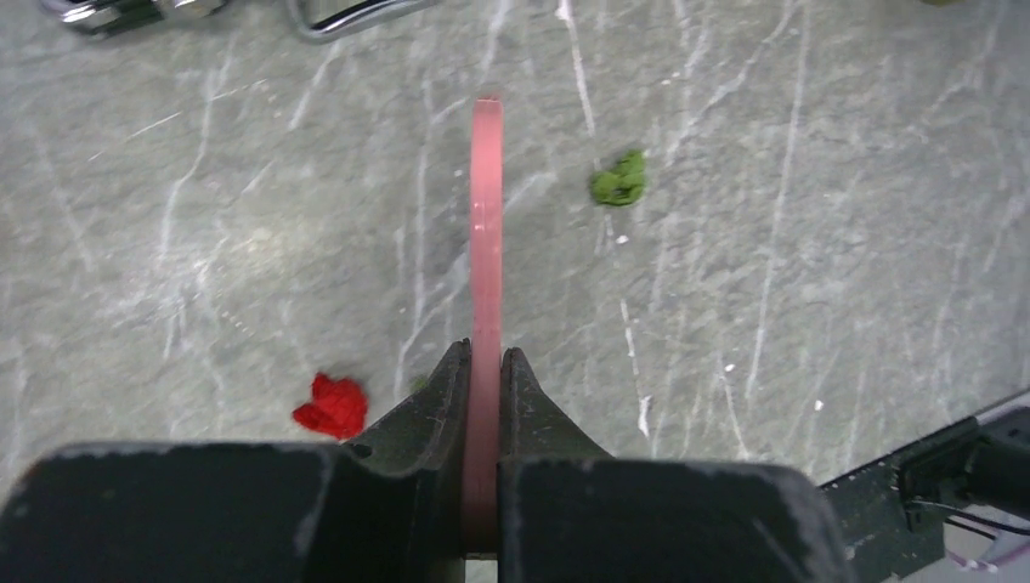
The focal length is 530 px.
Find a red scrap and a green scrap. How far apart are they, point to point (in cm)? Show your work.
Red scrap: pixel (330, 415), depth ≈ 30.2 cm
Green scrap: pixel (616, 185), depth ≈ 35.5 cm
Offset across the image ≈ 22.7 cm
Depth offset = 35.5 - 30.2 = 5.3 cm
Straight-line distance = √(offset across the image² + depth offset²) = √(22.7² + 5.3²) = 23.3 cm
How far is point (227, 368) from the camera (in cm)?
30.5
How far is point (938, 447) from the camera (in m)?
0.508
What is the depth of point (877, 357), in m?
0.476
